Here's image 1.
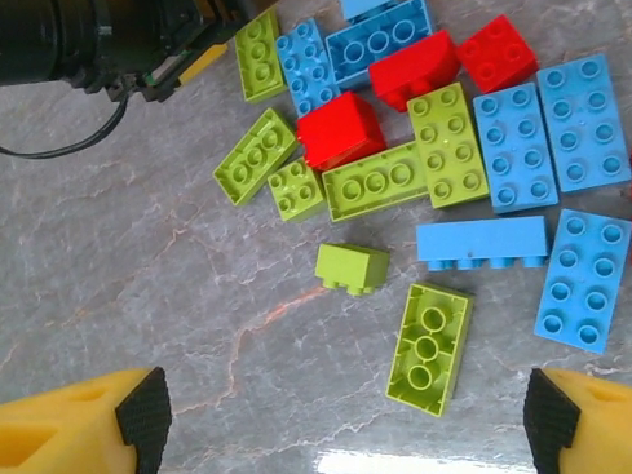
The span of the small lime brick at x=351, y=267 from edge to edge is three centimetres.
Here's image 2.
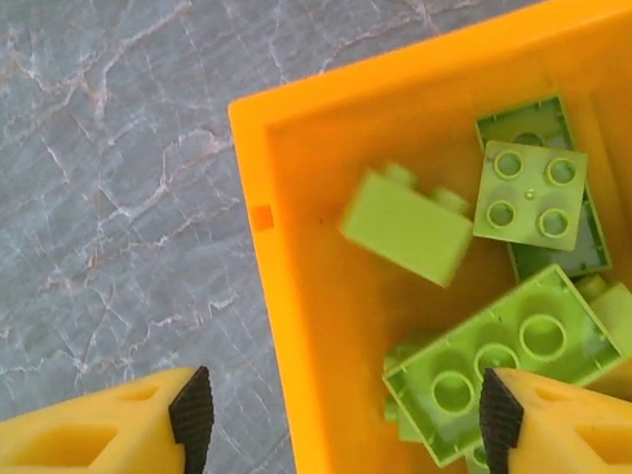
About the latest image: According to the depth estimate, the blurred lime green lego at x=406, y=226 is fourteen centimetres from the camera.
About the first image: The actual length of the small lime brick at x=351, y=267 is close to four centimetres.
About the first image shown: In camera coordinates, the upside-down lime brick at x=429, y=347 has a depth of twenty-seven centimetres.
